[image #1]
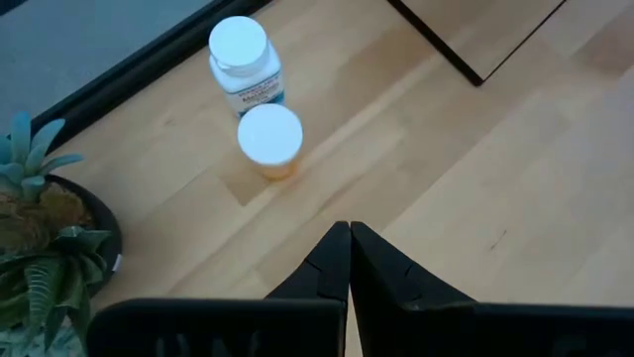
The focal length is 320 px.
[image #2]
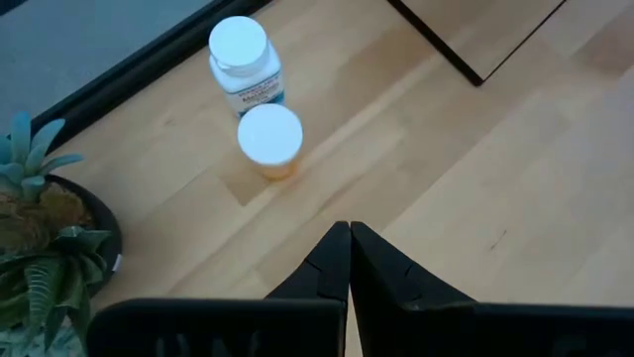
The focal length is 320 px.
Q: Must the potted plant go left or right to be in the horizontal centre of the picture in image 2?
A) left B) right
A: B
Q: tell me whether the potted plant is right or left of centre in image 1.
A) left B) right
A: A
